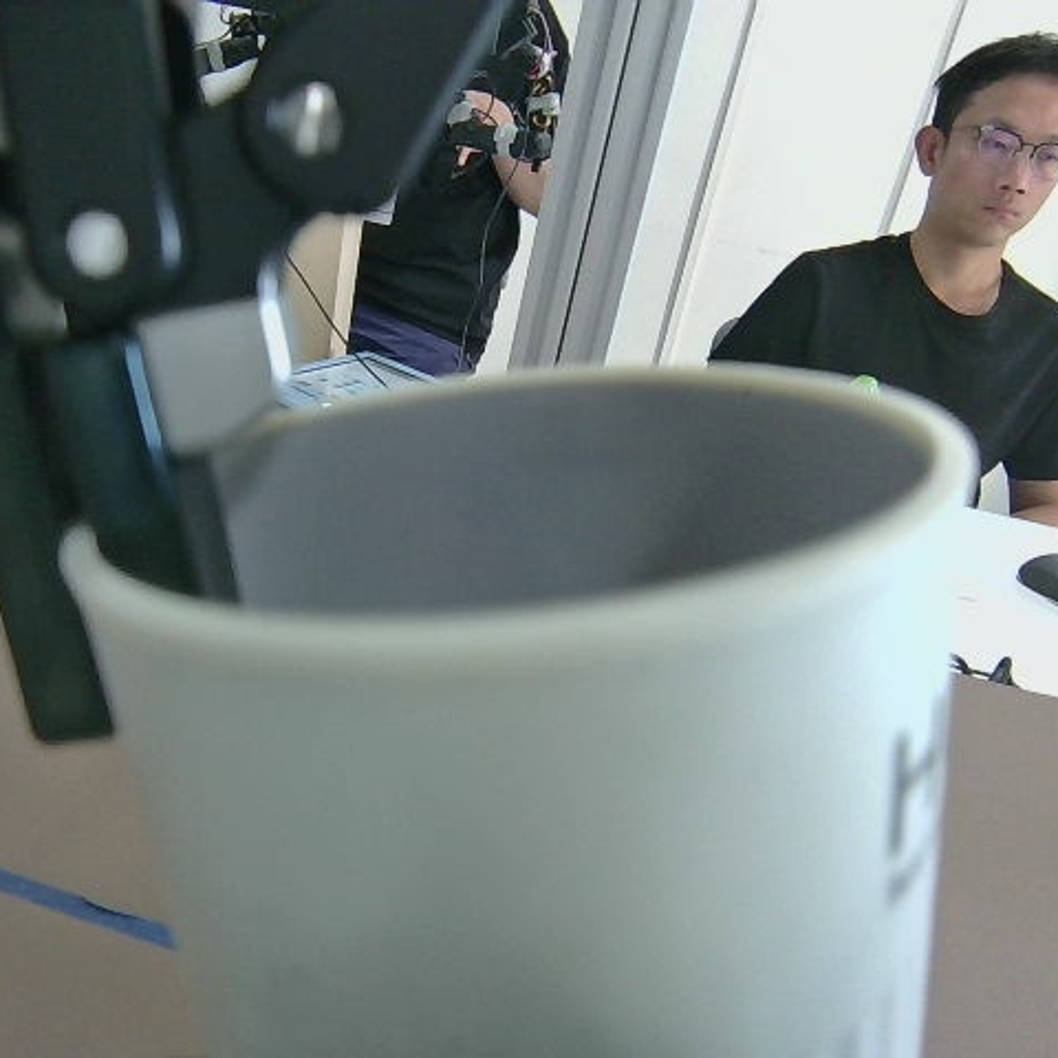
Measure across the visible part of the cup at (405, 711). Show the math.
Physical size: about 8.2 cm
Edge pixels: (113, 711), (946, 711)
Apparent size = 946 - 113 = 833 px
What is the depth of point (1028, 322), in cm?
142.7
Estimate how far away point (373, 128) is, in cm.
10.1
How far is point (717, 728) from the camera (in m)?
0.079
